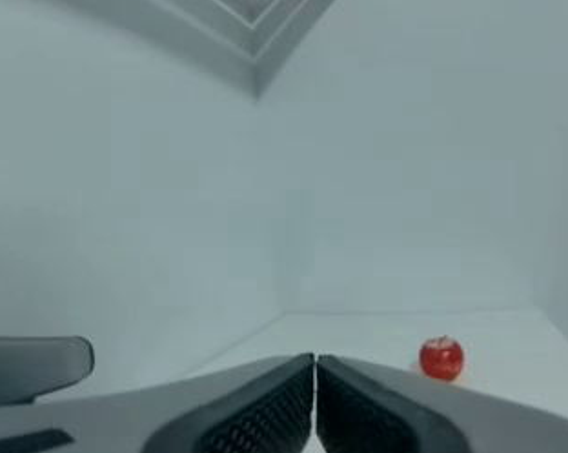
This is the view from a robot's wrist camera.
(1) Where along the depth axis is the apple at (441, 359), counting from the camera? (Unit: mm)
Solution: 395 millimetres
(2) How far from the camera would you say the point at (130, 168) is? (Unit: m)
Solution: 0.569 metres
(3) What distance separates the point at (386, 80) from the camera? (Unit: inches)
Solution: 29.4 inches
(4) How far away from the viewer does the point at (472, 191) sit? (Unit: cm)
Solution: 63.8 centimetres
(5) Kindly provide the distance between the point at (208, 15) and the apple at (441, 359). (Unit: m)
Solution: 1.168 metres
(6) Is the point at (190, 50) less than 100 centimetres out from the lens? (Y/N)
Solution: Y
